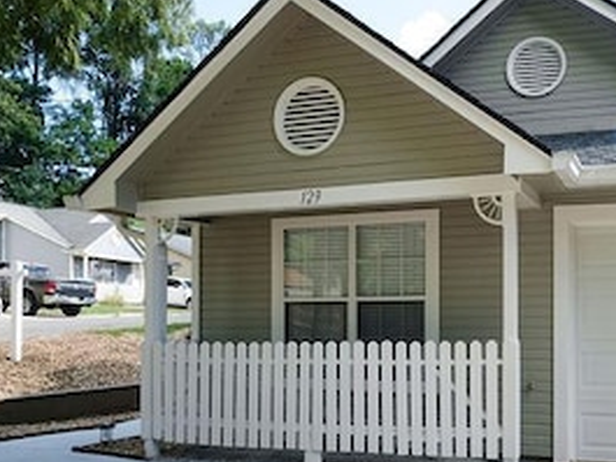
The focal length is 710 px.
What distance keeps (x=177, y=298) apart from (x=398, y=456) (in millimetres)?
27873

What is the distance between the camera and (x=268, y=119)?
267 inches

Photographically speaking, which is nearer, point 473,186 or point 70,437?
point 473,186

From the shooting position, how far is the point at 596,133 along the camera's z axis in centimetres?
712

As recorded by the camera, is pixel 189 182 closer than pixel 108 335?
Yes

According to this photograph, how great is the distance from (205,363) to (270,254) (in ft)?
4.88

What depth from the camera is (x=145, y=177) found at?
730 centimetres

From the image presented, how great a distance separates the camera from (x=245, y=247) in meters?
8.00

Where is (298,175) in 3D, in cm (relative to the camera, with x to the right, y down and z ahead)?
(-4, -47, 653)

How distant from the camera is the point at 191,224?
8.05m

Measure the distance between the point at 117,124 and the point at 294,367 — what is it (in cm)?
5591

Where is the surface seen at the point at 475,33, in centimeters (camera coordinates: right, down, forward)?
(191, -222, 806)

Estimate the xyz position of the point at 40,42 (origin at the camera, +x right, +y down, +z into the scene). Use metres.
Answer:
(-1.90, -1.37, 6.07)

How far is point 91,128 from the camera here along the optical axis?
2108 inches

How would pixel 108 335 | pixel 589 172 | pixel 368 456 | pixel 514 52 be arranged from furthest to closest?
pixel 108 335
pixel 514 52
pixel 368 456
pixel 589 172

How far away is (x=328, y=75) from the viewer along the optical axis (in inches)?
256

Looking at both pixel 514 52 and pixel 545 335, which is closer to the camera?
pixel 545 335

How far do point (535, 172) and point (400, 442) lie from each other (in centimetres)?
248

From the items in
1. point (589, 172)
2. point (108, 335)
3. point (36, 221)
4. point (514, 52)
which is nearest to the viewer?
point (589, 172)

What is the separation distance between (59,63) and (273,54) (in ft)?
5.71

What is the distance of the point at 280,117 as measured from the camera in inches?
264

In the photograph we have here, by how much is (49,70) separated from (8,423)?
5242 mm

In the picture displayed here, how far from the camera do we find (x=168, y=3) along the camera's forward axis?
6698 mm
